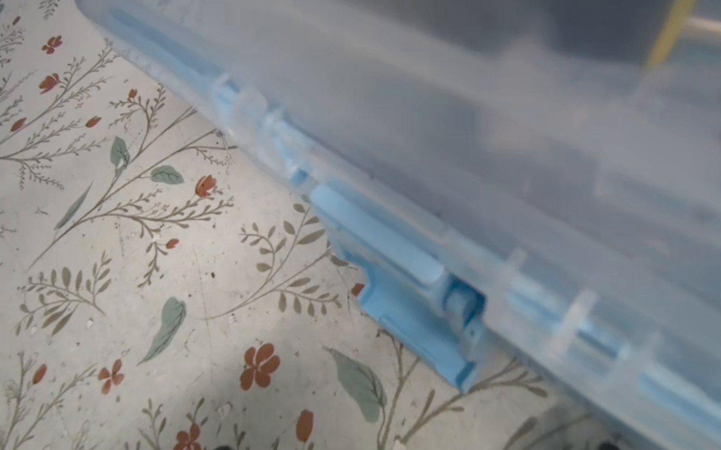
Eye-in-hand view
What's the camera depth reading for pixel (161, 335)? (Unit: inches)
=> 6.5
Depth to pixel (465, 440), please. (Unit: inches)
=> 4.2
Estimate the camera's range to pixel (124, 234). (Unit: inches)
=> 7.8
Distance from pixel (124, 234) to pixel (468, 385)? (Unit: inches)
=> 7.0
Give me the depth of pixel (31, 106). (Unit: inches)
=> 10.9
